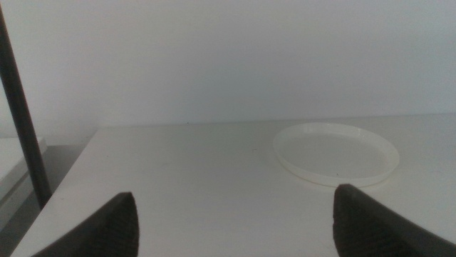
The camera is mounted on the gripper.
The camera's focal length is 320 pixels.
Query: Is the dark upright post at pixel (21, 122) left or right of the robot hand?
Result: left
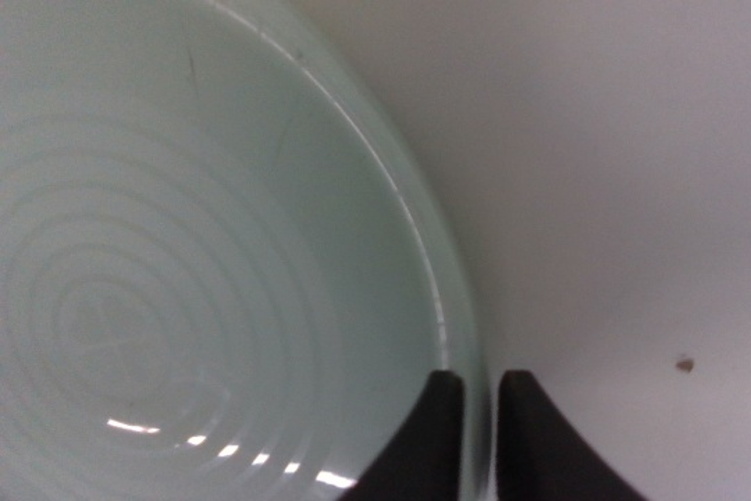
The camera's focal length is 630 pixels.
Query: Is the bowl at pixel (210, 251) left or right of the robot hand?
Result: left
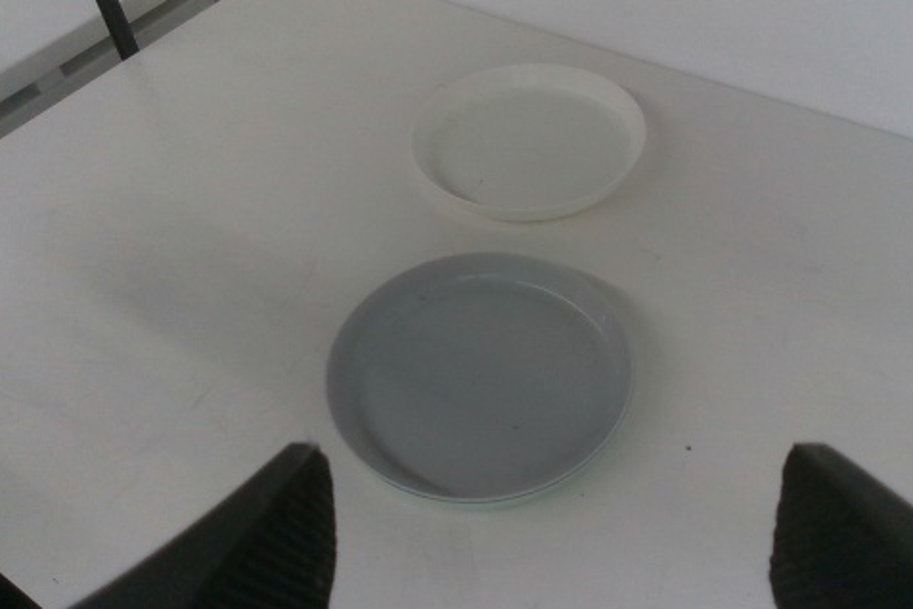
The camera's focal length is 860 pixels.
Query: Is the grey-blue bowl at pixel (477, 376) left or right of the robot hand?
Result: left
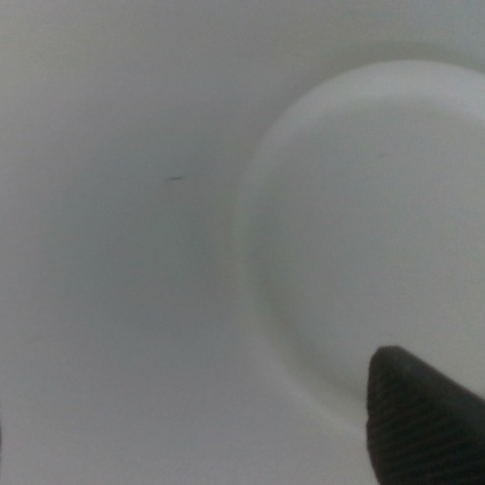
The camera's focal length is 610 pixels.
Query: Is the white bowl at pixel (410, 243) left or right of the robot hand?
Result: right
